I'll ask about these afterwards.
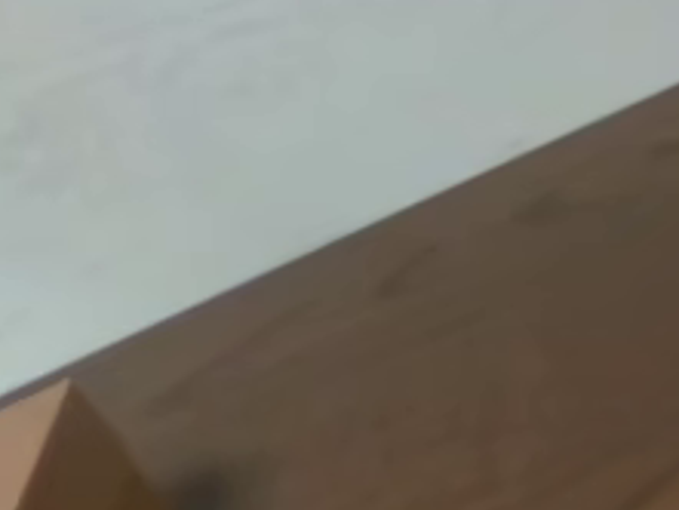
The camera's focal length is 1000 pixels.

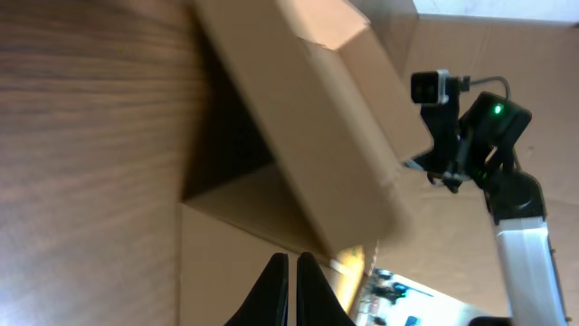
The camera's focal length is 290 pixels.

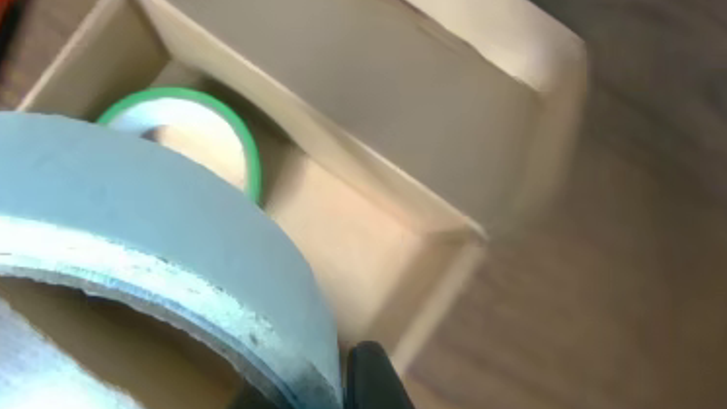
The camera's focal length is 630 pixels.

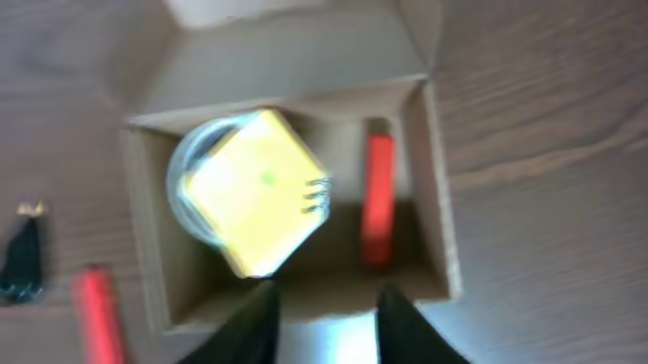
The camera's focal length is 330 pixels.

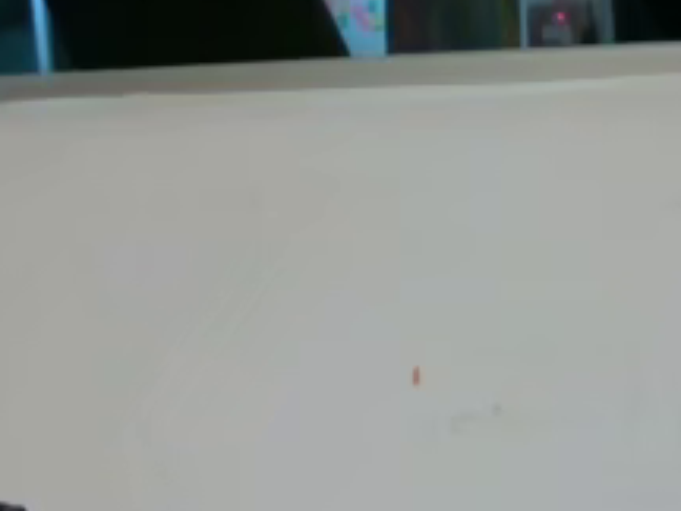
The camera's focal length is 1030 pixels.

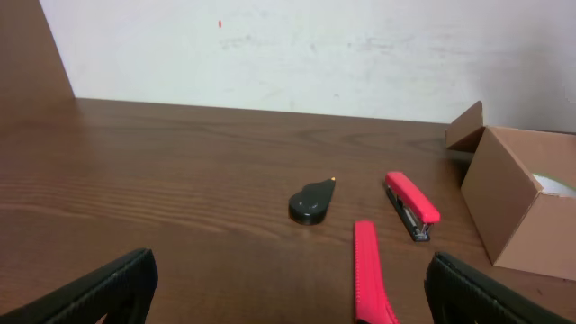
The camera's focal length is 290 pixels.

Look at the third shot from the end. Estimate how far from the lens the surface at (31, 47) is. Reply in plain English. Roughly 324 mm.
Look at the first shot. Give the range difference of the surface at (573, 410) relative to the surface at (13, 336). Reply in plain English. Depth difference is -252 mm.
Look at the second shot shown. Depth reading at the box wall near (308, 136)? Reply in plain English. I'd estimate 128 mm.
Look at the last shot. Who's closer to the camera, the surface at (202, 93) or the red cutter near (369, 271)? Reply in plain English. The red cutter near (369, 271) is nearer the lens.
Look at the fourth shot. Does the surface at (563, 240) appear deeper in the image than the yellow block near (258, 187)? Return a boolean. true
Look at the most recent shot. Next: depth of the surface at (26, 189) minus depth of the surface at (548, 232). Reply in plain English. About 117 mm.
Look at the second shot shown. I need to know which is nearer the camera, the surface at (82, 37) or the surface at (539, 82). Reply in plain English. The surface at (82, 37), it seems.
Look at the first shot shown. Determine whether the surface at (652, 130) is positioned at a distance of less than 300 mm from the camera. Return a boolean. false
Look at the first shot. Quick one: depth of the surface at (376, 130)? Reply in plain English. It's 607 mm away.
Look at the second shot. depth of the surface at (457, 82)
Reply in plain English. 368 mm, roughly.
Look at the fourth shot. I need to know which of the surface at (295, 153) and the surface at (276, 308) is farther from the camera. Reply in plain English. It's the surface at (295, 153).
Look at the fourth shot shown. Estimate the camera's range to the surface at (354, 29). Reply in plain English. 237 mm.
